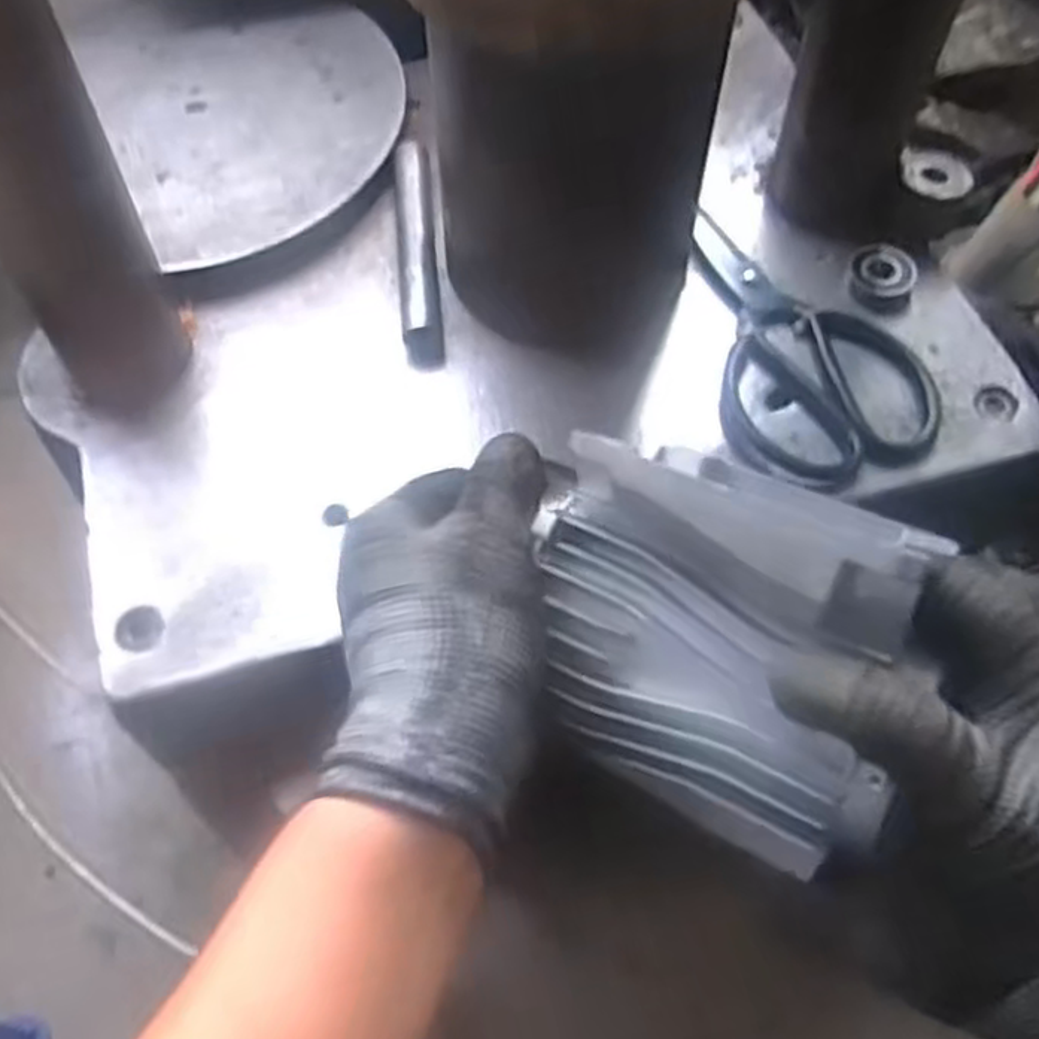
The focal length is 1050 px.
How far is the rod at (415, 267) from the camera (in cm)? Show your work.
Edges: (406, 138), (427, 370)
Actual size ≈ 13.0 cm
Size in the image = √((427 - 406)² + (370 - 138)²) = 233 px
Depth = focal length · actual size / size in the image = 1050 · 13.0 / 233 = 58.6 cm
